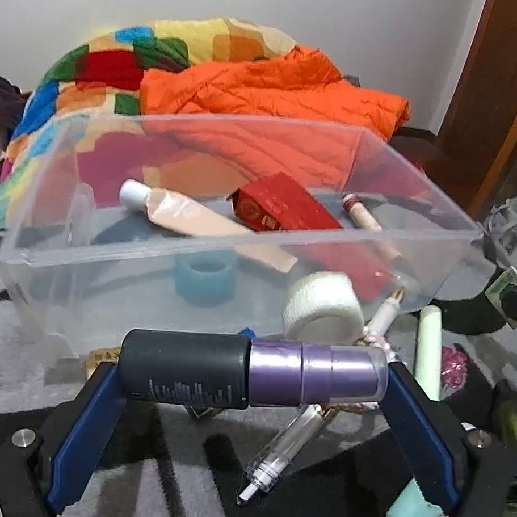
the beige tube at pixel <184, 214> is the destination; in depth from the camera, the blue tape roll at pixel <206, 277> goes farther
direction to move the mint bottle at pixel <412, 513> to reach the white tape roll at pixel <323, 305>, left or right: left
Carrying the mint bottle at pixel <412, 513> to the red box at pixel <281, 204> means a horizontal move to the left in the frame.
